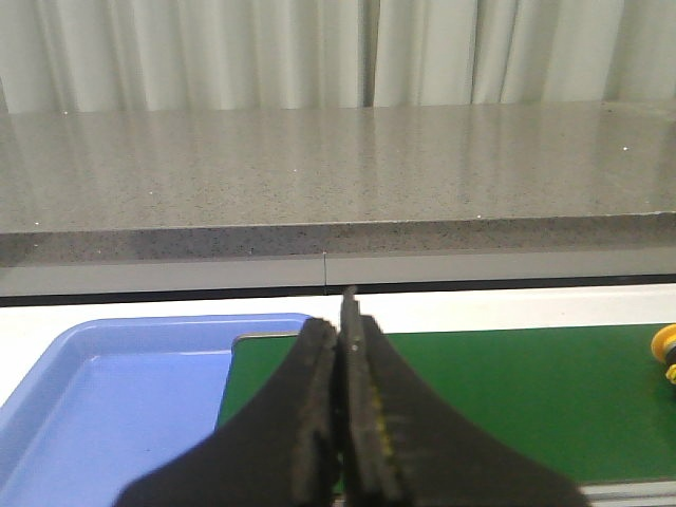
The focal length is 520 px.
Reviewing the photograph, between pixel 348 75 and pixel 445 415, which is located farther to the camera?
pixel 348 75

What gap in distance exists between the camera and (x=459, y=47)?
114.1 cm

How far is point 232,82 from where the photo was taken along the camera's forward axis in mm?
1133

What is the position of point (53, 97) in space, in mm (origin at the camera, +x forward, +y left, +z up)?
(1108, 605, 280)

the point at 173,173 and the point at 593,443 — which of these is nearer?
the point at 593,443

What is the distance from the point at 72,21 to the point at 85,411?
0.877 meters

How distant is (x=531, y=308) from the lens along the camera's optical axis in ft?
1.940

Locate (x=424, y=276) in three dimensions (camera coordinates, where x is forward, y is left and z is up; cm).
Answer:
(62.7, -10.3, -5.6)

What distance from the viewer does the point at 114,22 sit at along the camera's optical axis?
1.053m

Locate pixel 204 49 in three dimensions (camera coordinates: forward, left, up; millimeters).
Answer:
(1089, 281, 378)

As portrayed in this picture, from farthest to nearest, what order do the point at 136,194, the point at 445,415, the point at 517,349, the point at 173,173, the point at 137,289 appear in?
the point at 173,173, the point at 136,194, the point at 137,289, the point at 517,349, the point at 445,415

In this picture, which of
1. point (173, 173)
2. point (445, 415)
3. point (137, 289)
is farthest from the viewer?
point (173, 173)

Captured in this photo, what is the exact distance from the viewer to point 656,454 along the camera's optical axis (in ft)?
1.057

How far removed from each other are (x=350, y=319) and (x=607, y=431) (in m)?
0.307

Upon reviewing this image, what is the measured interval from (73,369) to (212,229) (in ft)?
0.633

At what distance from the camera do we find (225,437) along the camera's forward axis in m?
0.071

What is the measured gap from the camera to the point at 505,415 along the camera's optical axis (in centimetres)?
35.7

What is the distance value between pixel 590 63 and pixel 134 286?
3.552 ft

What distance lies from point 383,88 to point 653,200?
0.686m

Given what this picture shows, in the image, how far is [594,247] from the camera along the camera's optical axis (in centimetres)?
61.3

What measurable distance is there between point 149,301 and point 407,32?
81.5cm

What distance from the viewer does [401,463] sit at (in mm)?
65

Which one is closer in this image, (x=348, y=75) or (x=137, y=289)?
(x=137, y=289)
